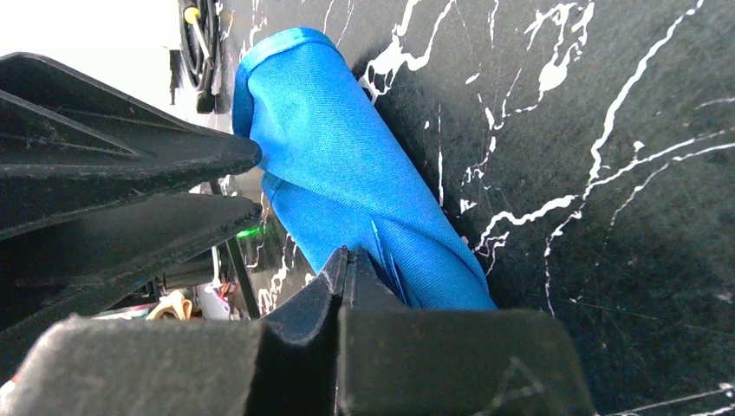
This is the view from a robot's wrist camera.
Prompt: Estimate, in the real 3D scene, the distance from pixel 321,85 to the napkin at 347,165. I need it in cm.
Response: ~3.2 cm

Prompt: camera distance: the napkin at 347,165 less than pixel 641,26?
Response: No.

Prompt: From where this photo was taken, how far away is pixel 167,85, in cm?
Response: Estimated at 53.0 cm.

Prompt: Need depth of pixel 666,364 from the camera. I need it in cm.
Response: 7.4 cm or so.

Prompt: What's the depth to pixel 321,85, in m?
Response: That's 0.129 m.

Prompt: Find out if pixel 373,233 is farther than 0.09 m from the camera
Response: Yes.

